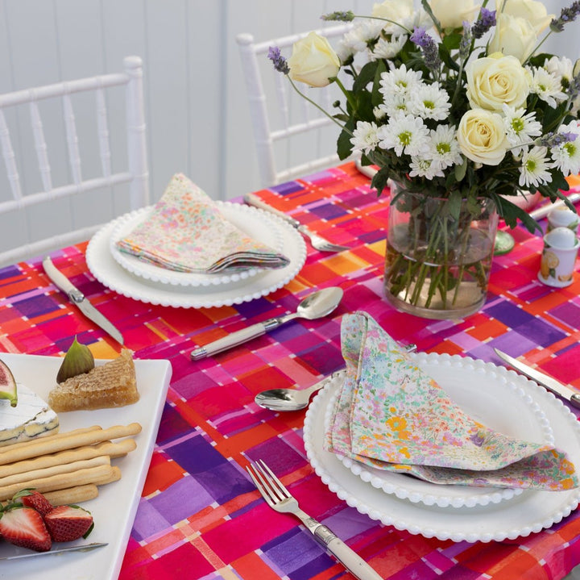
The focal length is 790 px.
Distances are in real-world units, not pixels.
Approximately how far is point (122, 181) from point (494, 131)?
102 cm

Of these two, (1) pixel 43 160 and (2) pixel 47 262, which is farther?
(1) pixel 43 160

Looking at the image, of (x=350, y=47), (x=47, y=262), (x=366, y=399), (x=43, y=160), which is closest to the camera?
(x=366, y=399)

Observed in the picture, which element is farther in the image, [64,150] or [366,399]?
[64,150]

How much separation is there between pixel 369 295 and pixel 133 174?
0.70 metres

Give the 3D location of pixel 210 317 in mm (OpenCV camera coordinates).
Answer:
(-127, 44, 1266)

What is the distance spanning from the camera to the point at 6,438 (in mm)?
913

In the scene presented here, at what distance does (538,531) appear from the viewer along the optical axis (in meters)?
0.85

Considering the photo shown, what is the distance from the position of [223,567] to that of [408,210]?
23.7 inches

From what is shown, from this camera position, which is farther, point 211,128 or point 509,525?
point 211,128

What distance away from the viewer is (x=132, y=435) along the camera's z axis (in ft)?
3.13

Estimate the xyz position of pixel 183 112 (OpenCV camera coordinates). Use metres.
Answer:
(-0.38, -0.64, 2.85)

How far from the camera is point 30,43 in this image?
241cm

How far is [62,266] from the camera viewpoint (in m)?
1.38

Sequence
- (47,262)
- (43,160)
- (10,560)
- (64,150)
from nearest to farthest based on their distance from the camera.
(10,560), (47,262), (43,160), (64,150)

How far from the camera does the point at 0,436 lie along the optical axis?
91 cm

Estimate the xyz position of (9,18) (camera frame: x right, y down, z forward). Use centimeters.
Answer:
(-83, -80, 234)

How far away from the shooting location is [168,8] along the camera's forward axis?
8.64 ft

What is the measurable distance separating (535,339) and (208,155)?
199 centimetres

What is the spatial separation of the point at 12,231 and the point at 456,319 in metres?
1.83

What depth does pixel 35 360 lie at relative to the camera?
1.09 m

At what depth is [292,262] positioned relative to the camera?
1.34 m

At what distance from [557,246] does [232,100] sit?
5.98ft
